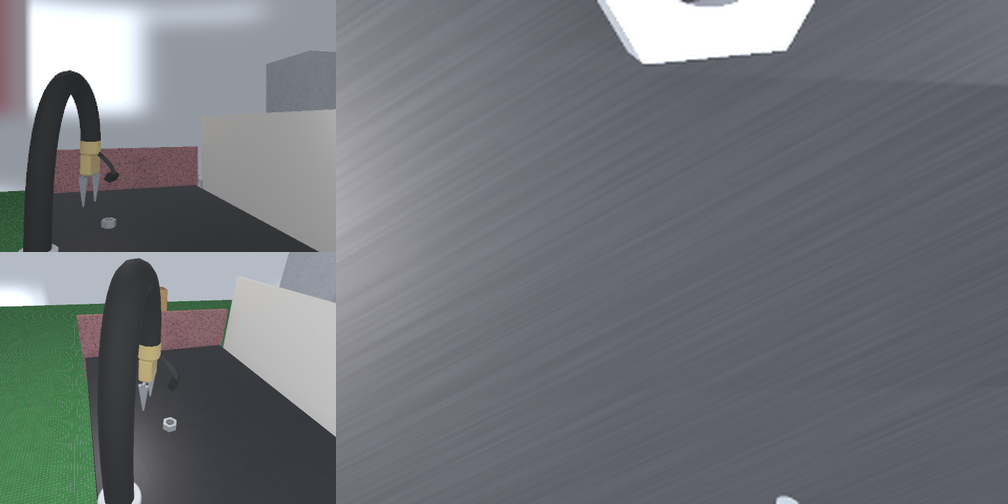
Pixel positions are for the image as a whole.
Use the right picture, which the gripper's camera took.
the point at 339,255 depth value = 5.1 inches
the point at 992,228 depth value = 6.2 inches
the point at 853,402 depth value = 6.6 inches
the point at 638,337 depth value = 5.9 inches
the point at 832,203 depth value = 5.8 inches
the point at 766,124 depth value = 5.5 inches
